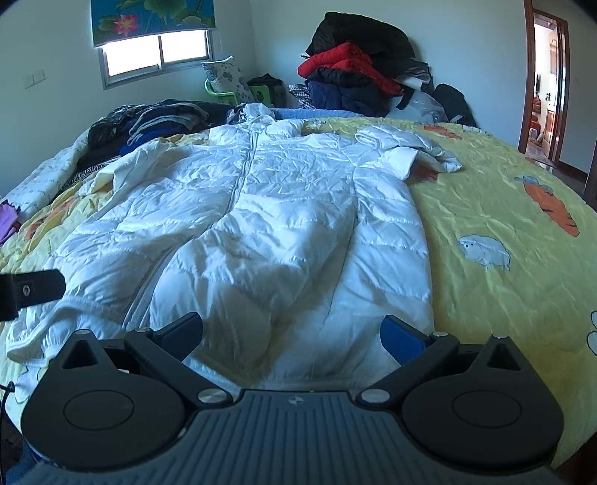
Q: What depth does the camera see the spot at pixel [225, 185] at?
[a] 90 centimetres
[b] 187 centimetres
[c] 390 centimetres
[d] 43 centimetres
A: d
Q: Check: the yellow cartoon quilt at [504, 209] nearer than 84 centimetres to camera?
[a] Yes
[b] No
A: a
Q: Estimate depth: the spot at pixel [317, 288].
[a] 23 centimetres
[b] 5 centimetres
[c] 11 centimetres
[d] 49 centimetres
A: a
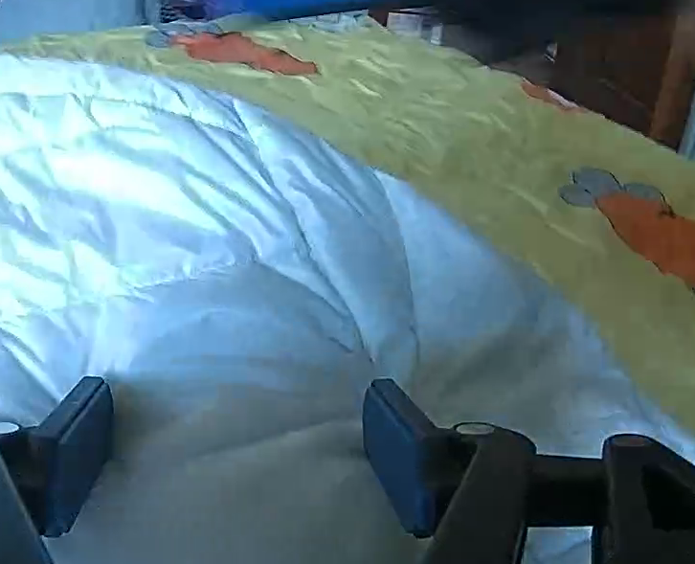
Q: What depth does the camera see the spot at pixel [31, 11] at?
[a] 141 centimetres
[b] 89 centimetres
A: a
Q: Check: the yellow carrot sheet at [487, 152] nearer than 30 centimetres to camera?
[a] Yes
[b] No
A: b
Q: Estimate depth: the spot at pixel [488, 81].
[a] 70 centimetres
[b] 36 centimetres
[c] 269 centimetres
[d] 138 centimetres
A: a
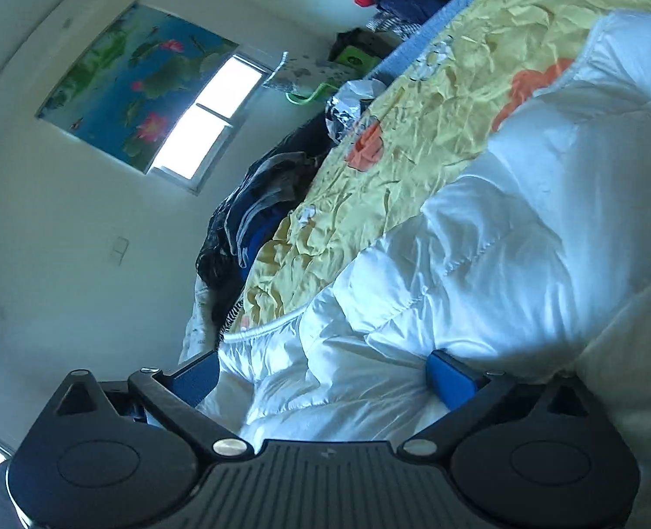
Q: What depth does the camera see the spot at pixel [212, 174] at?
[a] 204 centimetres
[b] 368 centimetres
A: a
Q: Check: the spot at pixel [194, 206] nearer than 500 centimetres to camera?
[a] No
[b] Yes
A: b
Q: Estimate depth: the spot at pixel [200, 86].
[a] 89 centimetres
[b] 197 centimetres
[c] 132 centimetres
A: b
